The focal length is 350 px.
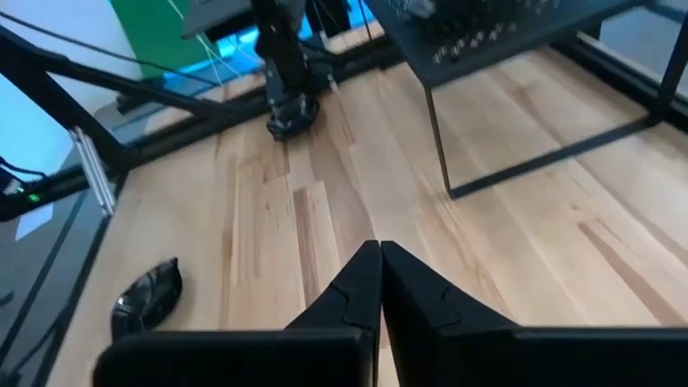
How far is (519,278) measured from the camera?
0.303m

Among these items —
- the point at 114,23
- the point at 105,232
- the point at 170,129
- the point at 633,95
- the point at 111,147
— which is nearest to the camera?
the point at 633,95

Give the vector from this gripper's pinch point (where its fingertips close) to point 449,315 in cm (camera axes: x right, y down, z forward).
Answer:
(0.7, 0.3, -4.8)

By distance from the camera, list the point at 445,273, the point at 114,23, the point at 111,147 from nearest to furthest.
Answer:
the point at 445,273 < the point at 111,147 < the point at 114,23

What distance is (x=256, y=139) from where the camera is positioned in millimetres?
585

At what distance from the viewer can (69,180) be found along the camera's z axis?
0.664 m

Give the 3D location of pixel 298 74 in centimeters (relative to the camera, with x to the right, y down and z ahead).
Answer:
(-8.7, -20.0, 58.5)

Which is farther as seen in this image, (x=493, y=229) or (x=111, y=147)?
(x=111, y=147)

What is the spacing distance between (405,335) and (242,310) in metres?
0.337

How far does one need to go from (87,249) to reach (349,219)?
419 millimetres

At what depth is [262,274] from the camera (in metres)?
0.396

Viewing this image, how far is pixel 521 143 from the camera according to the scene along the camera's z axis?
0.398 metres

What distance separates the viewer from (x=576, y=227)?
12.43 inches

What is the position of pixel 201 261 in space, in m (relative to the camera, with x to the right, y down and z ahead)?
(-0.188, 0.085, 0.439)

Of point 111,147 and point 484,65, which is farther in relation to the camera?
point 111,147

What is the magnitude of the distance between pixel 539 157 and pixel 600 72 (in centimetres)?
15.6

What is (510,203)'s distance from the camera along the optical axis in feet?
1.160

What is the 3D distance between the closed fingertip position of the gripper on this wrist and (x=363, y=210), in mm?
301

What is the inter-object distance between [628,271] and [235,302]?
1.210 feet

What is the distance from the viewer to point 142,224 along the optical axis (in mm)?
530

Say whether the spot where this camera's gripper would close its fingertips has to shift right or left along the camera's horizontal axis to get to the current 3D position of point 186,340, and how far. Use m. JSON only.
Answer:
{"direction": "left", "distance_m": 0.027}

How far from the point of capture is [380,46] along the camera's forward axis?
0.623 m

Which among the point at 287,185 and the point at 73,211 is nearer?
the point at 287,185

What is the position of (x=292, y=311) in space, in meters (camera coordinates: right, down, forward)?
(-0.058, 0.118, 0.353)

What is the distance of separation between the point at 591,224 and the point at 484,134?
0.524ft

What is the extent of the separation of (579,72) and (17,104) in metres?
3.183

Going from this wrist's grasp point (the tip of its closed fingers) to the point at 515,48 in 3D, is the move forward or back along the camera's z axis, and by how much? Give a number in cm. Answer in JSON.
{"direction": "forward", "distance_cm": 15.7}
